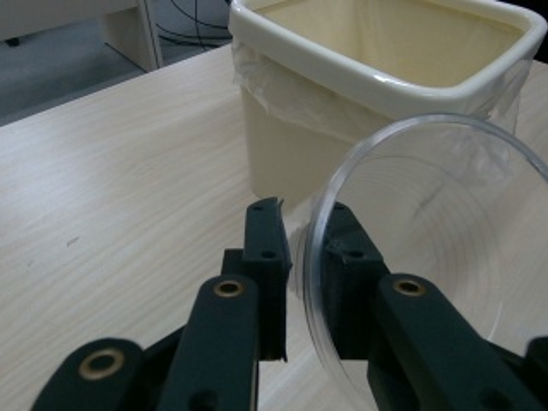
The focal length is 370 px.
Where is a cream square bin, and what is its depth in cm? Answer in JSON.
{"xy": [348, 64], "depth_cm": 18.3}
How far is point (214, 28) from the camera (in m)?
2.111
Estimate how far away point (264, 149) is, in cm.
28.0
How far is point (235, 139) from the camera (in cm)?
38.7
